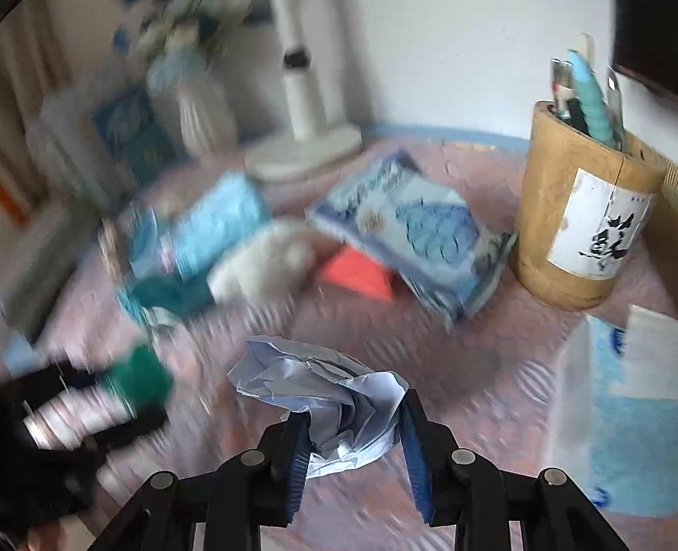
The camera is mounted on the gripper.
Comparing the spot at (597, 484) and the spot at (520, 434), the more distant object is the spot at (520, 434).
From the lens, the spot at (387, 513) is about 0.124m away.
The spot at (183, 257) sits 0.242m from the camera.
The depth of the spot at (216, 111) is 0.429m.
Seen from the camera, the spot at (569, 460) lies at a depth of 0.094m.
